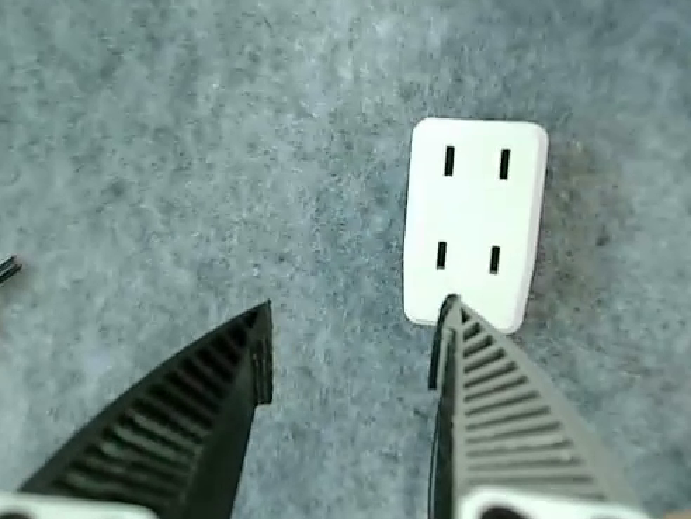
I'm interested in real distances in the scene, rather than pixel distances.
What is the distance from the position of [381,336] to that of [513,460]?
0.086 metres

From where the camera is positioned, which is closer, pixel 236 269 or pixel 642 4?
pixel 642 4

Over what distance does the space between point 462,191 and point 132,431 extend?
8.5 cm

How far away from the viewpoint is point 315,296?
17.4 centimetres

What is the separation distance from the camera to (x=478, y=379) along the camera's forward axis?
106 millimetres

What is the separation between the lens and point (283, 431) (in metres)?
0.183

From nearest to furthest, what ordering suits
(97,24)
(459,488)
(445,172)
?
(459,488) < (445,172) < (97,24)

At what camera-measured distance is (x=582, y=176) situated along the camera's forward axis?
15.9cm

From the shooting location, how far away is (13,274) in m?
0.184

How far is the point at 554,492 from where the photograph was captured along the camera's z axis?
83mm

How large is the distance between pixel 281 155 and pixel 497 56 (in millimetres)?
59

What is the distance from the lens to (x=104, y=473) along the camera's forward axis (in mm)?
84

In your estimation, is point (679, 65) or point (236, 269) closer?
point (679, 65)

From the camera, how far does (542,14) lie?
0.152m

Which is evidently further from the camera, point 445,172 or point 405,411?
point 405,411

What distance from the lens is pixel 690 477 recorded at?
0.171m

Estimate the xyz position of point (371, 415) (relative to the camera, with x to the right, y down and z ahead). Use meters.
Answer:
(0.007, 0.043, 0.178)

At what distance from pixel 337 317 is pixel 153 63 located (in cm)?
8.5

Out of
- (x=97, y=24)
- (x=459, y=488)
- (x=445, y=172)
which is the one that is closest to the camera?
(x=459, y=488)

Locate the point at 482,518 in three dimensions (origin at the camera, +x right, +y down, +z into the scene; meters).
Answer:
(0.016, 0.031, 0.078)

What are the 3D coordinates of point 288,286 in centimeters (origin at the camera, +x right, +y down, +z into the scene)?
(-1.6, 0.7, 17.4)

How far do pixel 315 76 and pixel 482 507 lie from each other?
0.115 meters

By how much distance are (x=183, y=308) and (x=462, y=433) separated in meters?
0.107
